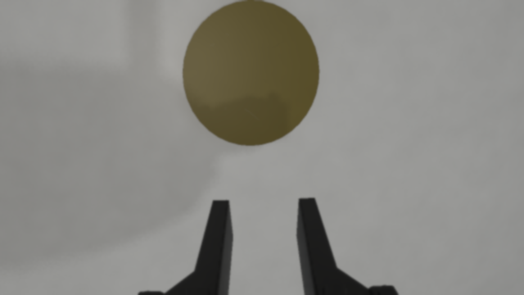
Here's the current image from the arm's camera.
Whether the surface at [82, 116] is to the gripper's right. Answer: No
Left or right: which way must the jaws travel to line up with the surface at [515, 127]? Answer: I'm going with right.
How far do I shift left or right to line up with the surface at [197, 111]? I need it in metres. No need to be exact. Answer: I'd say 0.05 m to the left.
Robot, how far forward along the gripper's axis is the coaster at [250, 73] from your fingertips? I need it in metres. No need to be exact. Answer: 0.12 m or so.
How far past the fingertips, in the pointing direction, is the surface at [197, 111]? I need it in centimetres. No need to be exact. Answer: Something like 10 cm.
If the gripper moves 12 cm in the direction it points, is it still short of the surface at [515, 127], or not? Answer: Yes
